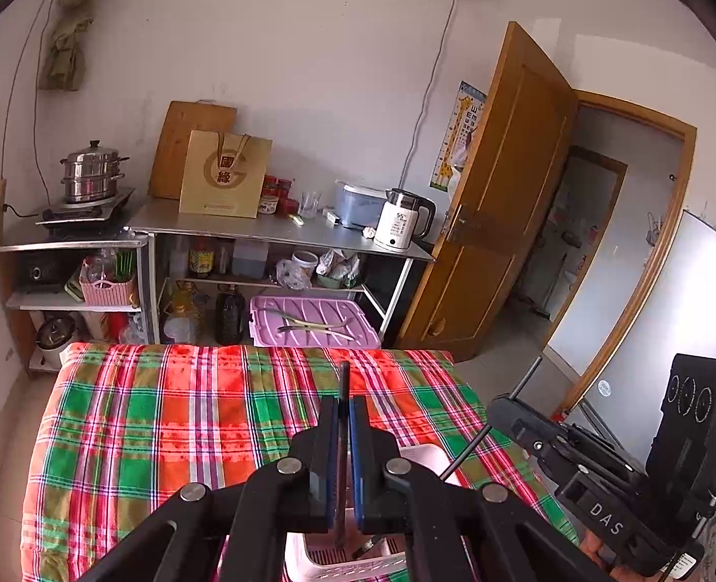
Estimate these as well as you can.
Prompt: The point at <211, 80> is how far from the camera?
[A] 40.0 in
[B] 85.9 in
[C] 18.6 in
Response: A

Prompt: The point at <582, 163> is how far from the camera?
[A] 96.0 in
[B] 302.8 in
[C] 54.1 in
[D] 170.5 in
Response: A

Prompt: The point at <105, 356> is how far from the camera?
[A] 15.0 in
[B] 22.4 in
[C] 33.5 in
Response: A

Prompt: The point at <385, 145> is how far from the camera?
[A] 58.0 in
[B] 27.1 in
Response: A

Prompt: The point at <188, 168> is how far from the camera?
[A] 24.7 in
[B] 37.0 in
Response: B

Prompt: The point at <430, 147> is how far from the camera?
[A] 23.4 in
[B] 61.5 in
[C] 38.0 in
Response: B

